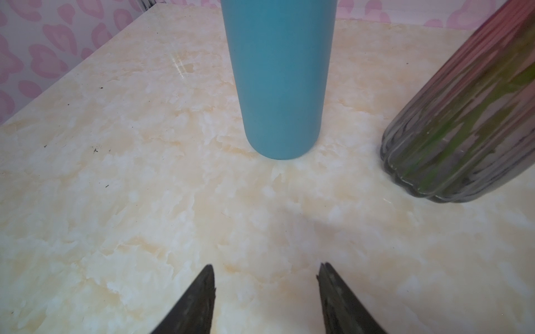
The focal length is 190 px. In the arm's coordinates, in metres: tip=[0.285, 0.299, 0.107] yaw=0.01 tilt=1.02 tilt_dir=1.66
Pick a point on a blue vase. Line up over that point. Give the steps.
Blue vase: pixel (279, 32)
Spot straight below the gripper: (277, 281)
Error right in the picture: about 0.015 m
Error up in the picture: about 0.126 m
Picture right, in the arm's axes = (cos(yaw), sin(yaw)) = (cos(0.01), sin(0.01)) = (1.000, 0.010)
Picture up, in the arm's axes = (-sin(yaw), cos(yaw)) = (-0.010, 1.000)
Move = error right * picture right + error up * picture up = 0.015 * (1.000, 0.010) + 0.126 * (-0.010, 1.000) = (0.014, 0.126) m
Target = tip + move = (0.285, 0.299) + (0.014, 0.126) = (0.299, 0.425) m
Length of the move = sqrt(0.014^2 + 0.126^2) = 0.127 m
Already lined up (within 0.02 m)? 0.127 >= 0.02, so no
